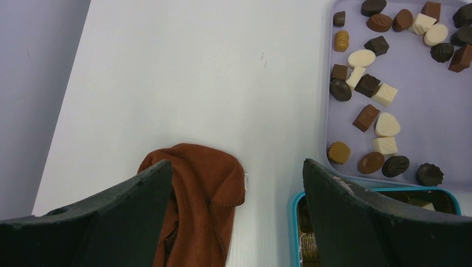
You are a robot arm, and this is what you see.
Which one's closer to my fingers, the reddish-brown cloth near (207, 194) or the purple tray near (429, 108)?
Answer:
reddish-brown cloth
